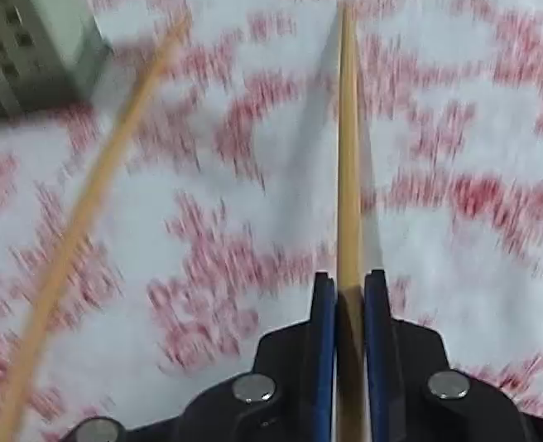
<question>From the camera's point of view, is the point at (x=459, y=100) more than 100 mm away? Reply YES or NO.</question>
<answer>YES</answer>
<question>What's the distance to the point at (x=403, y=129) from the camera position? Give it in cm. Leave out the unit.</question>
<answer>19.5</answer>
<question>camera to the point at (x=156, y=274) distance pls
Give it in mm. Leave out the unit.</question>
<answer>176</answer>
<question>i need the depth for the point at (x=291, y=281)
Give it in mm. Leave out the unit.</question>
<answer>165</answer>
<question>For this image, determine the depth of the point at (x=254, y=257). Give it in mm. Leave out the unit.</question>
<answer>173</answer>
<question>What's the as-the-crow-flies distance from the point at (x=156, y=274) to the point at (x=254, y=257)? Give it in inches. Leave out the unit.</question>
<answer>1.4</answer>
